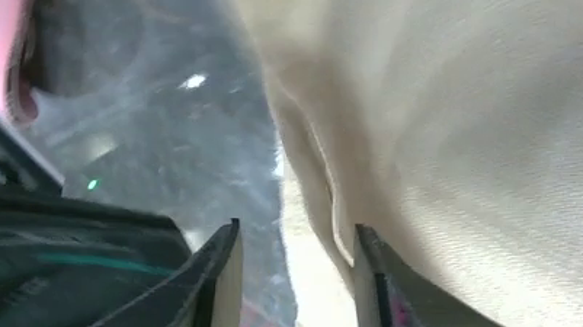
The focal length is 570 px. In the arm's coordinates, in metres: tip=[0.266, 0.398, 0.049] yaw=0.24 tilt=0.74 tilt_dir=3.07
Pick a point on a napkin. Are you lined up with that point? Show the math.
Napkin: pixel (541, 70)
Spot straight below the gripper: (379, 170)
Offset right in the image ≈ 0.039 m
Offset up in the image ≈ 0.048 m
Image right, in the arm's axes = (cos(yaw), sin(yaw)) = (cos(0.24), sin(0.24)) = (0.971, 0.238)
Image up, in the arm's axes = (-sin(yaw), cos(yaw)) = (-0.238, 0.971)
Move = offset right × image right + offset up × image up = 0.039 × (0.971, 0.238) + 0.048 × (-0.238, 0.971) = (0.026, 0.056) m
New position = tip + move = (0.266, 0.398) + (0.026, 0.056) = (0.292, 0.454) m
Length of the move = √(0.026² + 0.056²) = 0.062 m
Lined up (within 0.02 m)? 0.062 ≥ 0.02, so no
